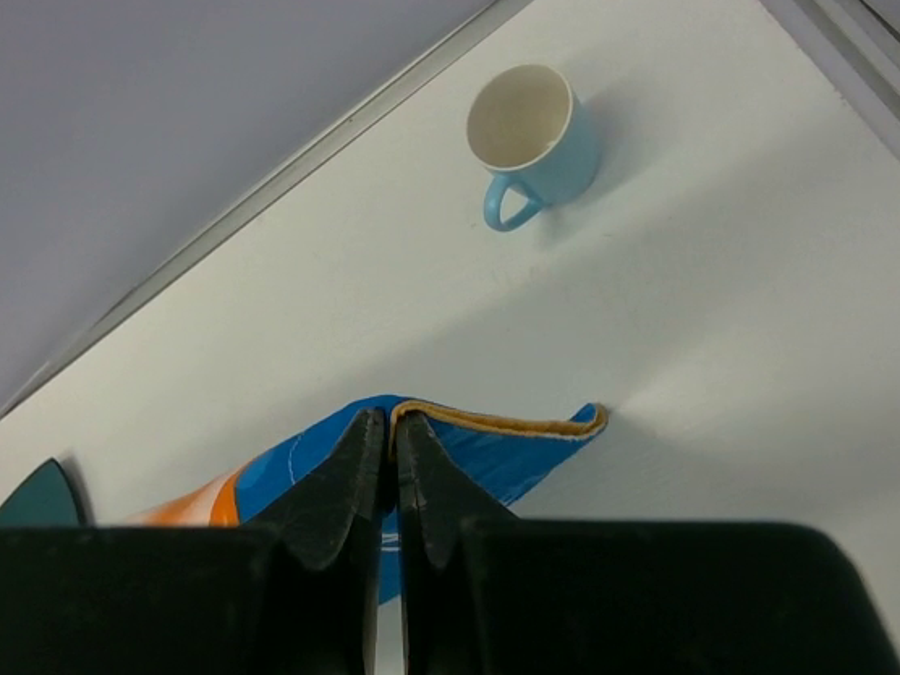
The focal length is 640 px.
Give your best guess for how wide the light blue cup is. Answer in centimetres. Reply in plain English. Somewhere near 8.1 cm.
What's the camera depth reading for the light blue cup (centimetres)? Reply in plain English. Depth: 47.1 cm.
